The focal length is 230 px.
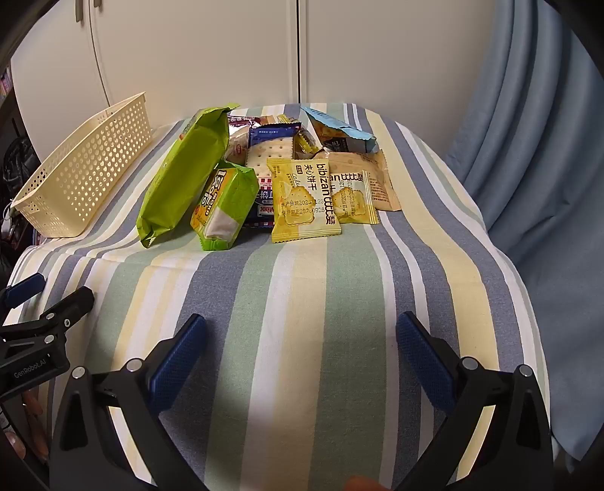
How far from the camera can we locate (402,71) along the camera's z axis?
334 millimetres

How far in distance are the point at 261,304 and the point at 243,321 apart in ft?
0.045

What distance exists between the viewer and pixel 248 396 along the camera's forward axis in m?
0.094

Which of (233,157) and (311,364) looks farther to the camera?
(233,157)

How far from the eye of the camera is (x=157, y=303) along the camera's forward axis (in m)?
0.120

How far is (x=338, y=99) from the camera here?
0.400 metres

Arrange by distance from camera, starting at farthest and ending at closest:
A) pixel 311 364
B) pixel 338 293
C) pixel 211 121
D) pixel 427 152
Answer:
pixel 427 152
pixel 211 121
pixel 338 293
pixel 311 364

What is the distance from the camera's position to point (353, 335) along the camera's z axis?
4.45 inches

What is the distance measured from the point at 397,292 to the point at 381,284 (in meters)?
0.011

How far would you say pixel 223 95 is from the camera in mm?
380

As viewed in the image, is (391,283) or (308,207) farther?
(308,207)

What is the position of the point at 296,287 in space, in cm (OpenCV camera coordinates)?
(-0.2, 2.3, 13.1)

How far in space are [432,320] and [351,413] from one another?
0.070 metres

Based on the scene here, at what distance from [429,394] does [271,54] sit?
1.633 ft

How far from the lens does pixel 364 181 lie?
8.42 inches

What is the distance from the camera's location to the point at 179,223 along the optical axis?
0.221m

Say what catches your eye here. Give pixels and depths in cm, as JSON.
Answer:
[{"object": "striped cloth", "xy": [339, 302], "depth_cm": 12.5}]

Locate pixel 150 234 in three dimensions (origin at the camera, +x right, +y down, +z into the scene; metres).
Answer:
(-0.142, -0.013, 0.186)
